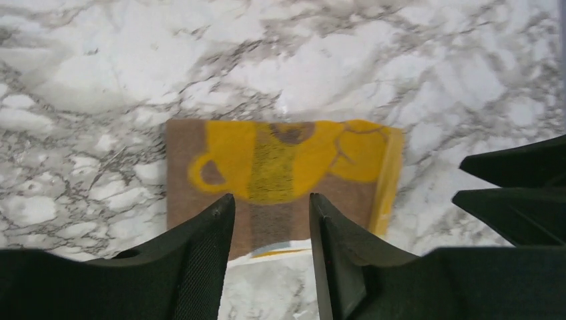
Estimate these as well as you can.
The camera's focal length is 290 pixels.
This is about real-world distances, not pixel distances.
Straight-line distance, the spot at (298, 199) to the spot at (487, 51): 15.6 in.
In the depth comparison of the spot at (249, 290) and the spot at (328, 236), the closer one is the spot at (328, 236).
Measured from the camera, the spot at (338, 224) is 3.9 in away.
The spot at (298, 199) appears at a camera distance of 11.6 in.
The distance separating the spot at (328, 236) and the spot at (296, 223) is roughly 8.3 in.
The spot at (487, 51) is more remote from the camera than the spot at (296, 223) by 5.8 in.
